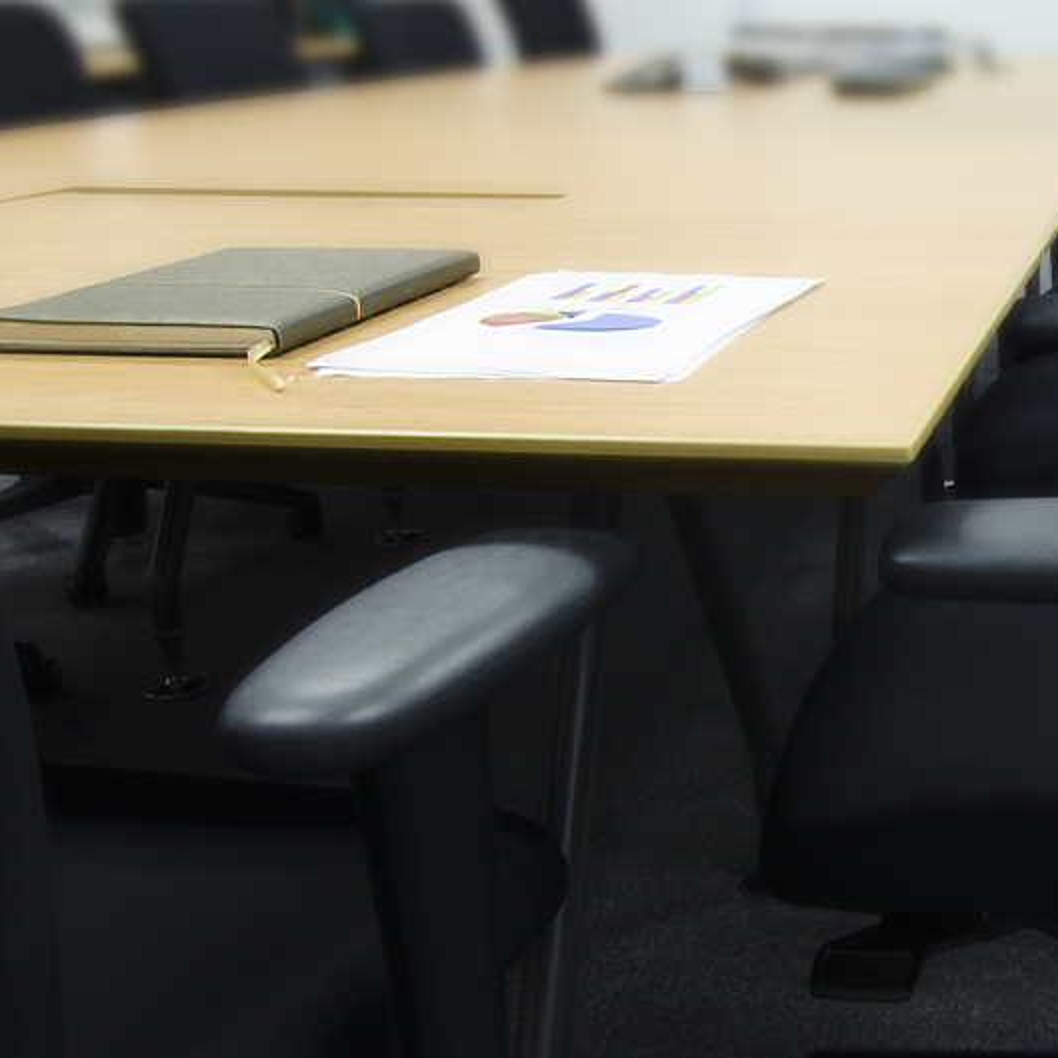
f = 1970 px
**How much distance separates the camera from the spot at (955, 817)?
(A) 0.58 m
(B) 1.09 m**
B

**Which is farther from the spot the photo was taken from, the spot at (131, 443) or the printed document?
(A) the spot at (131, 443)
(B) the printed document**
B

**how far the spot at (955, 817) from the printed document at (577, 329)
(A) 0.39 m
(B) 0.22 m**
A

